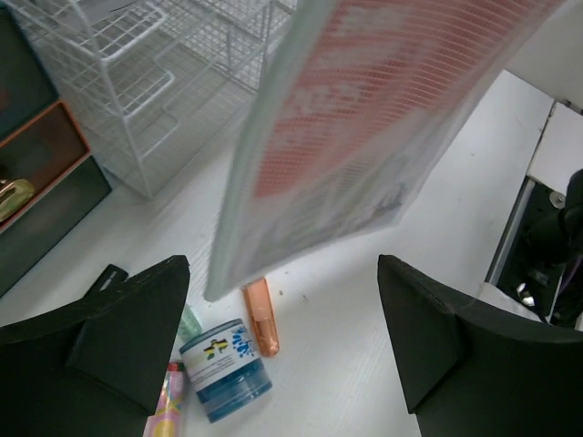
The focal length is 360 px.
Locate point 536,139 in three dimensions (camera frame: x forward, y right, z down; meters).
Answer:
(0.572, 0.393, -0.136)

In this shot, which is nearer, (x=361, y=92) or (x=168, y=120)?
(x=361, y=92)

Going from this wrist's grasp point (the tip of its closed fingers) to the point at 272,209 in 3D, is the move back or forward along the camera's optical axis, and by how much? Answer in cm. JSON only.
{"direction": "forward", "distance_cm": 7.6}

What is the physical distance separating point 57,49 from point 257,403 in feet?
1.13

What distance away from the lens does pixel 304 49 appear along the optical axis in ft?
0.45

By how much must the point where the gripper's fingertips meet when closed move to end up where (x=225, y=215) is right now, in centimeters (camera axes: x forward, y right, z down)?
(4.6, -3.2, -2.1)

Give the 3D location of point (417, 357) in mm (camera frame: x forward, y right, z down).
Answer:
(100, 35, 38)

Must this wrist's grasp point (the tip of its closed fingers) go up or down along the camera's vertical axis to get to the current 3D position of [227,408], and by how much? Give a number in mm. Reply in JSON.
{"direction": "down", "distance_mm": 138}

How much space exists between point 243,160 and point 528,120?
605 mm

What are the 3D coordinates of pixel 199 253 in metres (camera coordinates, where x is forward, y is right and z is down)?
(0.404, -0.108, 0.034)

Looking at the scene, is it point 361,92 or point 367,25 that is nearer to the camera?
point 367,25

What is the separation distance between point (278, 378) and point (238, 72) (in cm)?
41.5

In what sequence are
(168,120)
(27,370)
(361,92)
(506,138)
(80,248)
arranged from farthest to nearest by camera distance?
(506,138) > (168,120) > (80,248) > (361,92) > (27,370)

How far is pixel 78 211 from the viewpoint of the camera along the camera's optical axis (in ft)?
1.24

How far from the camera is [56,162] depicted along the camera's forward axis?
1.015 ft

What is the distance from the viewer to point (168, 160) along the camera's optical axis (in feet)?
1.45

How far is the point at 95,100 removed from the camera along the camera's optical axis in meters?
0.28

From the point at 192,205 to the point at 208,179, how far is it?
0.04 m

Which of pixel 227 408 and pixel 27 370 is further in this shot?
pixel 227 408

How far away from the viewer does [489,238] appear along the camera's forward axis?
482 millimetres

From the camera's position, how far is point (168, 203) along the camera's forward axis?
42.1 centimetres

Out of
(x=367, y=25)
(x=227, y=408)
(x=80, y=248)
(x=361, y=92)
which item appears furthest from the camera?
(x=80, y=248)

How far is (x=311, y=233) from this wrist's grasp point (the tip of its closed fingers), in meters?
0.15

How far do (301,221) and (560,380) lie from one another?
0.734 ft

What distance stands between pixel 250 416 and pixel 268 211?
23.6 centimetres

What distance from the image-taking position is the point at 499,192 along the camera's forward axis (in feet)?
1.70

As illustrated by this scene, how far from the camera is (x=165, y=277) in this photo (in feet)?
0.41
